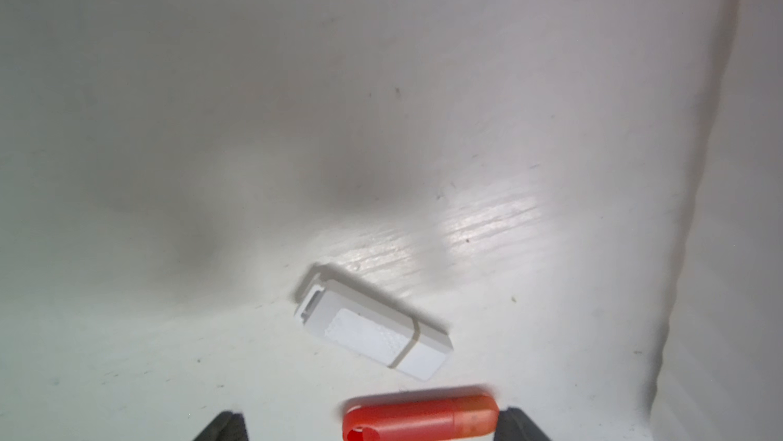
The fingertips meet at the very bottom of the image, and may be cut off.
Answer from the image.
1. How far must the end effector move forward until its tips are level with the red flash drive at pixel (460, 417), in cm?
It's 3.0 centimetres.
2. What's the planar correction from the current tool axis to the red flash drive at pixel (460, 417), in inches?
The gripper should go 1.3 inches right and 1.5 inches down.
